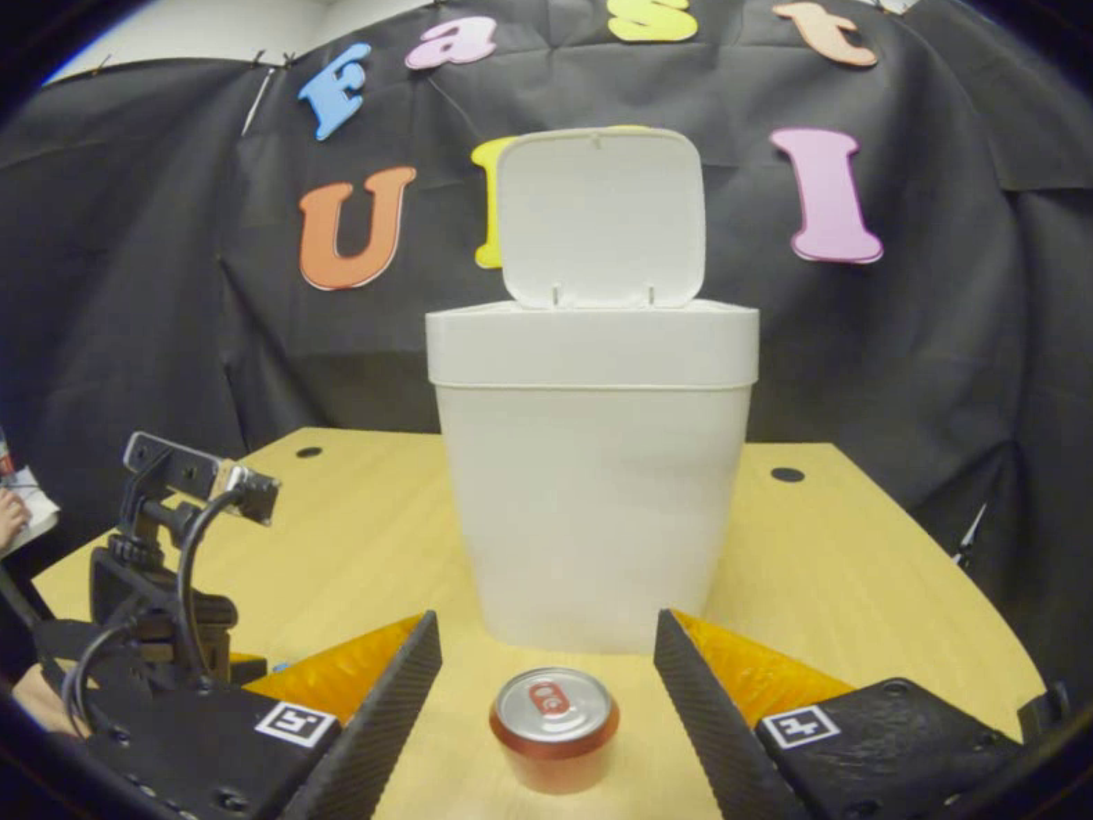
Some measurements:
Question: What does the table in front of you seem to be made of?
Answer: It seems to be made of light-coloured wood or a wood-look laminate.

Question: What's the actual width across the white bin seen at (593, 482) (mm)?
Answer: From the image, the width of the white bin seen at (593, 482) is estimated at 180 mm.

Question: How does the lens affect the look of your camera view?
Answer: Wide-angle distortion with dark corners

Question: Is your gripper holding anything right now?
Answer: No, nothing is held

